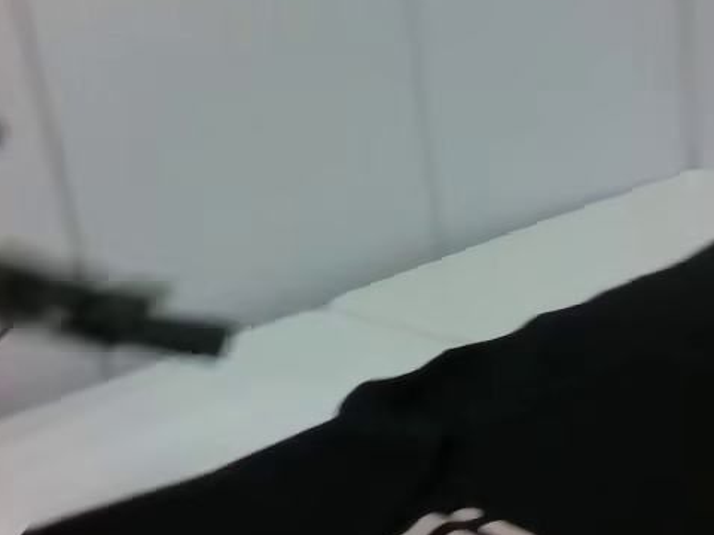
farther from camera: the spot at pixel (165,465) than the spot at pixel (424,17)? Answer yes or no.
no
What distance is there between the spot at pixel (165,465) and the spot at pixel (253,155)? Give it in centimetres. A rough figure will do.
Best guess: 39 centimeters.
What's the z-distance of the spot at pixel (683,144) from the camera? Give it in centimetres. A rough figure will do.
118 centimeters.
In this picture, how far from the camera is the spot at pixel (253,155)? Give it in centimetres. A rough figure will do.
Maybe 91 centimeters.
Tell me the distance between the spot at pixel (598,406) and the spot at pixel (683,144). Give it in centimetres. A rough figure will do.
It comes to 73 centimeters.
